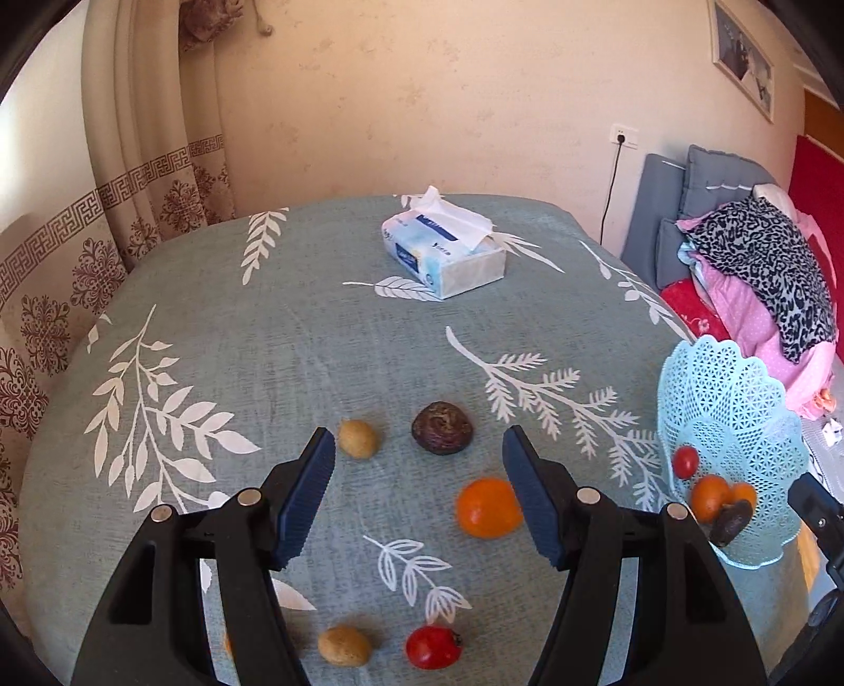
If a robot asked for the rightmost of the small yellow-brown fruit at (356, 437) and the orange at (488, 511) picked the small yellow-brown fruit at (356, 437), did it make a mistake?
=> yes
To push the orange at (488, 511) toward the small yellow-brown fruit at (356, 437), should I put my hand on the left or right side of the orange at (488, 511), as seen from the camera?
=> right
